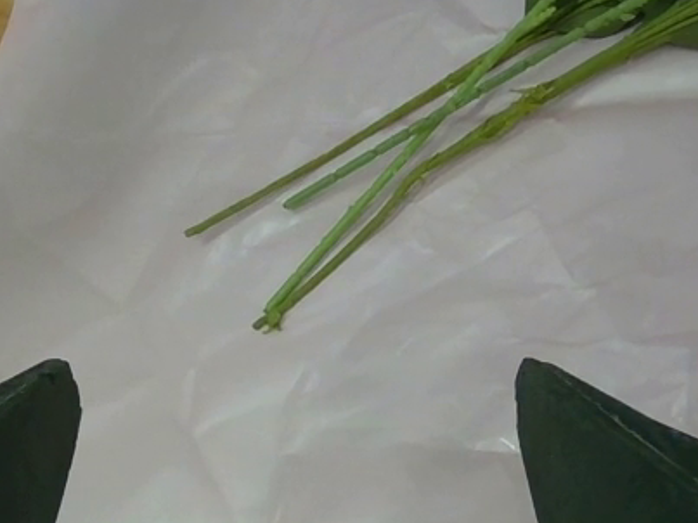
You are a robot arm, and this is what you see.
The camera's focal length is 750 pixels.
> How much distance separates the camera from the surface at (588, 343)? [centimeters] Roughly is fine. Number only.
30
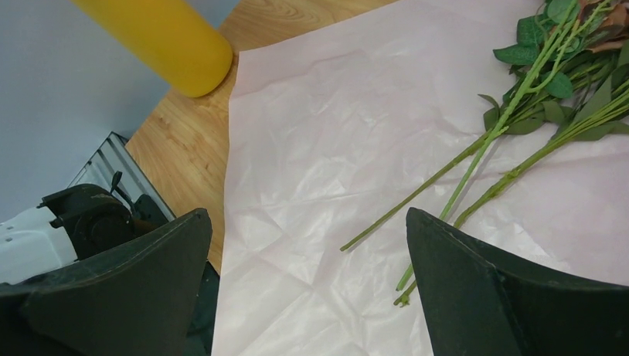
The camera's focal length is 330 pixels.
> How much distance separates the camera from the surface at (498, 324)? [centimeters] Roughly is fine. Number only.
8
